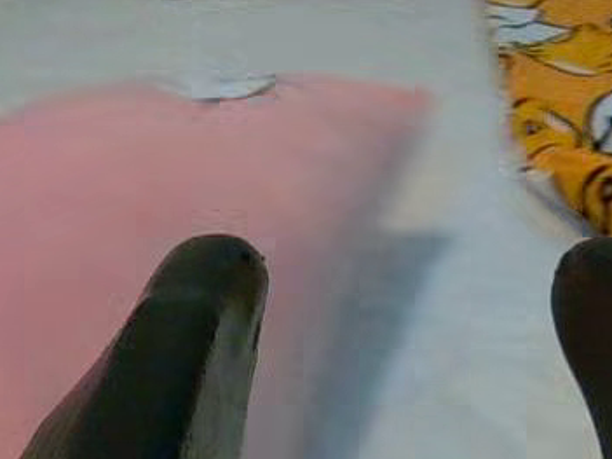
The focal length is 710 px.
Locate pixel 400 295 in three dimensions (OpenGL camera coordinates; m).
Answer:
(0.056, -0.040, -0.418)

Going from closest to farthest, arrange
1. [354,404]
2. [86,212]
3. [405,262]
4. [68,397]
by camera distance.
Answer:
[68,397], [86,212], [354,404], [405,262]

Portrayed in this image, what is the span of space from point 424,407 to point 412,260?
12.5 cm

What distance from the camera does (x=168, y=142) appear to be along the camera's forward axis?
309 millimetres

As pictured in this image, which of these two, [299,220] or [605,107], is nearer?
[299,220]

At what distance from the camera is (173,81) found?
1.157 ft

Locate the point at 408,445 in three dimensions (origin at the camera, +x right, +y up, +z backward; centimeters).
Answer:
(4.7, -9.8, -32.2)

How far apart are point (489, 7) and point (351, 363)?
65.9cm

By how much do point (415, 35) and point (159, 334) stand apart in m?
0.82

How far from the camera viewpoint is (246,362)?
0.316 ft

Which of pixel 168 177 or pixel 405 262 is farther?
pixel 405 262

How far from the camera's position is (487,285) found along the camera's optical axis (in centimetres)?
42.1

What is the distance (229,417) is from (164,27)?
0.90 meters

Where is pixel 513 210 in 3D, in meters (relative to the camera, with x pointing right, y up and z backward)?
(0.146, 0.013, -0.492)

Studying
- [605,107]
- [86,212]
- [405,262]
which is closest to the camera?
[86,212]

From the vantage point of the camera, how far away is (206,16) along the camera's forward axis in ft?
3.11

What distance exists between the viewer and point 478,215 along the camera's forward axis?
1.610ft

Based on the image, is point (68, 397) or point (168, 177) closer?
point (68, 397)

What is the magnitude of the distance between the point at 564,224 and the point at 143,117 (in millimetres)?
294

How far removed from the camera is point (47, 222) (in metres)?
0.25

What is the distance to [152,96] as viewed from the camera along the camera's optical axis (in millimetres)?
337

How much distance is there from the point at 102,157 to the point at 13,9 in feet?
2.78

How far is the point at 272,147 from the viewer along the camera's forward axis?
0.32 meters
